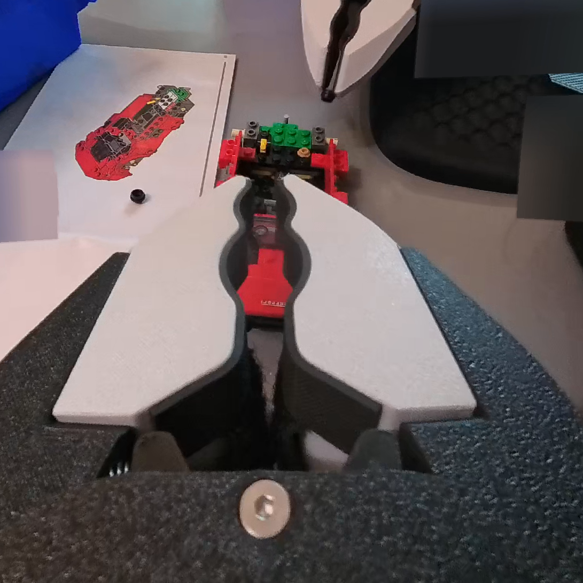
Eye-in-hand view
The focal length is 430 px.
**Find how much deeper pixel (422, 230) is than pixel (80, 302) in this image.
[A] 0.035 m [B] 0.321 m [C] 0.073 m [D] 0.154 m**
[D]

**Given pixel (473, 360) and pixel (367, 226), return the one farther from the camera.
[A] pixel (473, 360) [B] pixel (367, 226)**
[B]

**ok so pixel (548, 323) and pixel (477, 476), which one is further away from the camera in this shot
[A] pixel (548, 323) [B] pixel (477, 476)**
[A]

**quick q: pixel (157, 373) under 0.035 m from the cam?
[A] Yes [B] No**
[B]

